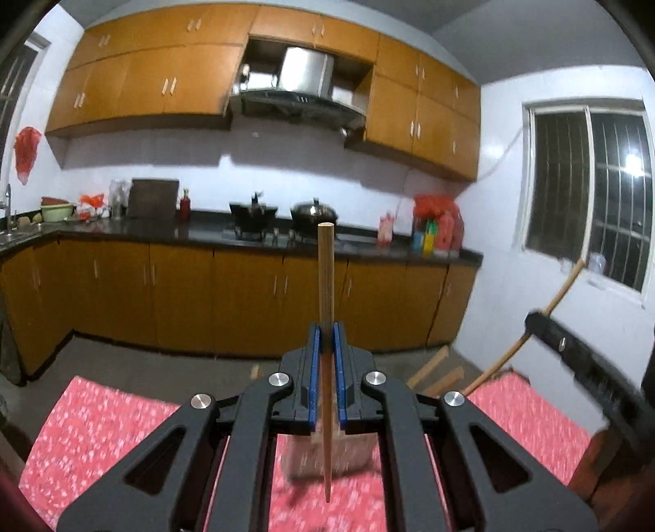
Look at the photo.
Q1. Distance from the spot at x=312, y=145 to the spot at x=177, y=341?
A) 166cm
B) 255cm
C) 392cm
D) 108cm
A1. A)

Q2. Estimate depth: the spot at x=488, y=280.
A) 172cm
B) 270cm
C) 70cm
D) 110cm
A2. A)

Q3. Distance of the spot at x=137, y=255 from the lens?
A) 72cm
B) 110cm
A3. B)

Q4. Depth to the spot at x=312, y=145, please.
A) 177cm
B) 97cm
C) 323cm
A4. A)

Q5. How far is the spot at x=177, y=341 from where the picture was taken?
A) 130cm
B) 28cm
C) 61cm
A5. A)

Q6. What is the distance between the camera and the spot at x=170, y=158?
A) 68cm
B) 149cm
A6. B)

